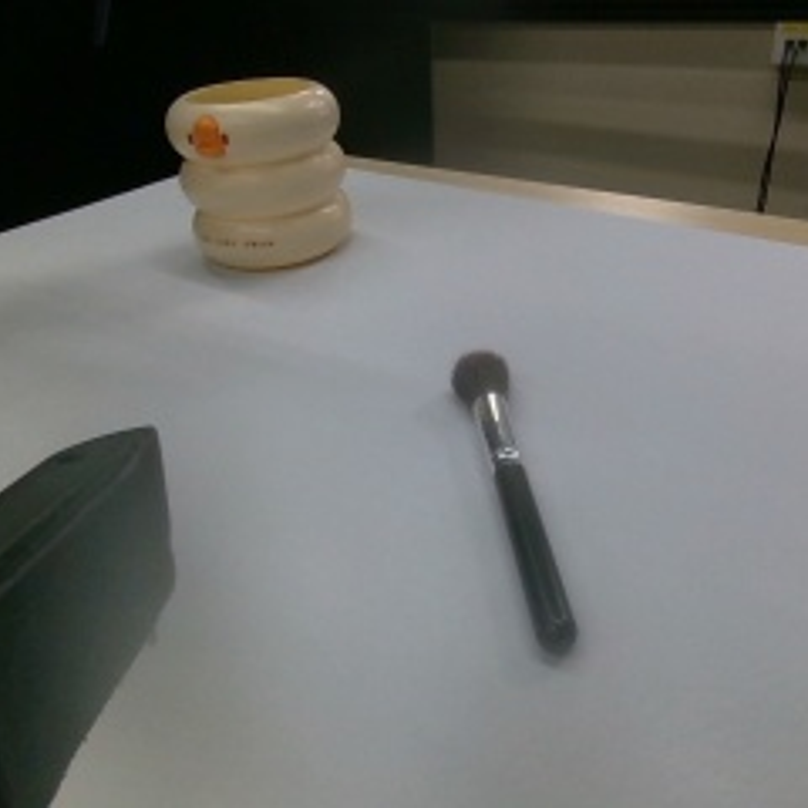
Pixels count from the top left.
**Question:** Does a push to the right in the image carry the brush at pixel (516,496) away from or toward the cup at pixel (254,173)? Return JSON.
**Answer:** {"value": "away from"}

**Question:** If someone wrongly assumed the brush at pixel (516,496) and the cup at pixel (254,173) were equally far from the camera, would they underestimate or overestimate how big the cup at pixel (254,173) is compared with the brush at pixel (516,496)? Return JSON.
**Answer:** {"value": "underestimate"}

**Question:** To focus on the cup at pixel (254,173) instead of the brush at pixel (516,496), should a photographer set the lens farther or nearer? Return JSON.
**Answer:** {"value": "farther"}

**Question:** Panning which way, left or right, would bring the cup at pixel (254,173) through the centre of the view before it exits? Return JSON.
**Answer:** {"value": "left"}

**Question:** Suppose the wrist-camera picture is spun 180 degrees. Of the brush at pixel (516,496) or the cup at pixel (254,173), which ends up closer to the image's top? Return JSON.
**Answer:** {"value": "the brush"}

